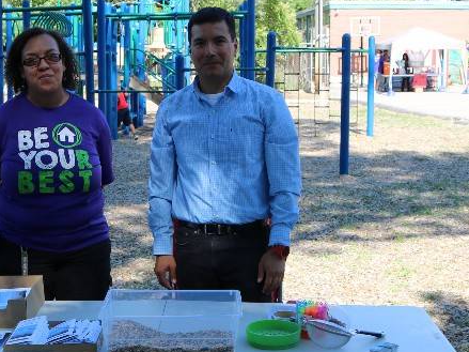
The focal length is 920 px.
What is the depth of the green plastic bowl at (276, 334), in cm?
301.0
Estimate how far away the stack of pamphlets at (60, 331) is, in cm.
305.5
